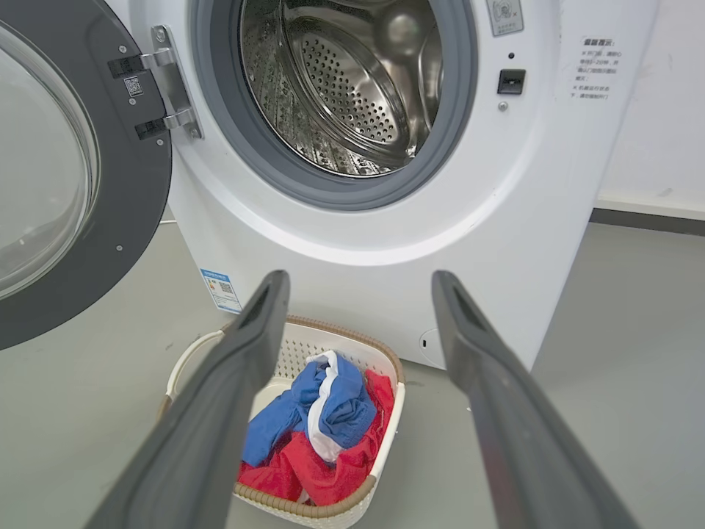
Question: distance from camera to the basket at (341,332)?
Answer: Approximately 546 millimeters

Question: distance from camera to the washing machine at (356,235)?
Answer: Approximately 517 millimeters

Question: distance from camera to the spot at (217,194)?
Answer: Approximately 554 millimeters

Question: distance from camera to the spot at (609,70)?
Answer: Approximately 285 millimeters

Question: distance from camera to the spot at (309,75)?
Answer: Approximately 778 millimeters

Question: distance from camera to the spot at (143,65)?
Answer: Approximately 427 millimeters

Question: Depth to the spot at (668,209), please.
Answer: Approximately 854 millimeters

